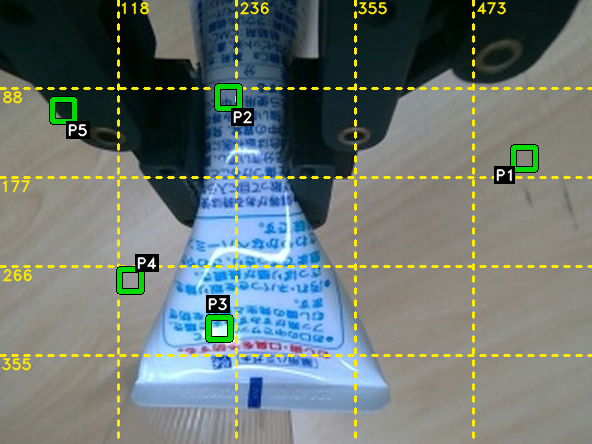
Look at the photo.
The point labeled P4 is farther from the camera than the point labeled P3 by 16.8 centimetres.
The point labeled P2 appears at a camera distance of 8.8 centimetres.
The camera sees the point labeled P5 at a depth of 6.4 centimetres.
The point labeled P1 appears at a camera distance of 23.2 centimetres.
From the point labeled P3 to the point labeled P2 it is 5.2 centimetres.
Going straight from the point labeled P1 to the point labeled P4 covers 25.4 centimetres.
